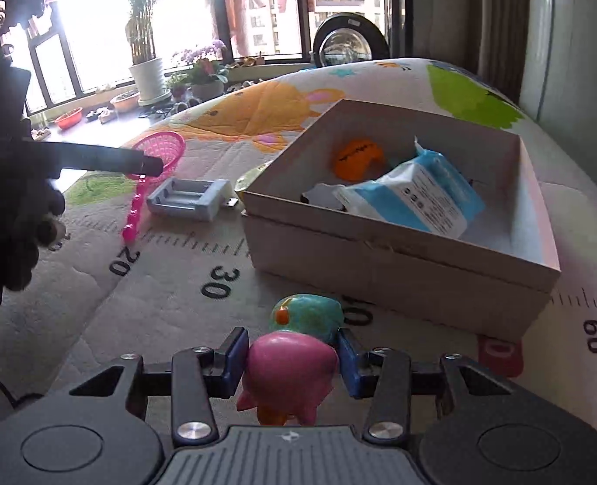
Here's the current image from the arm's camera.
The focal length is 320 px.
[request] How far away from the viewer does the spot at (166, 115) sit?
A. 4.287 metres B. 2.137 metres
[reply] B.
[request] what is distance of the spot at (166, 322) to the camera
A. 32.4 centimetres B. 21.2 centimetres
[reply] B.
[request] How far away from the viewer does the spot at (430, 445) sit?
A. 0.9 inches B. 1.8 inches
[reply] B.
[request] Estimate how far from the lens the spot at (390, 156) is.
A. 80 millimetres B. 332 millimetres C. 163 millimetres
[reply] B.
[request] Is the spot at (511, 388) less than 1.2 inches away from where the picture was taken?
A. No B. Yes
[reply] A.
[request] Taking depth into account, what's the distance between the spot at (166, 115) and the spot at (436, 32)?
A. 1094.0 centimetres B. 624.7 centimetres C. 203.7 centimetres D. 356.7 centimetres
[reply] C.
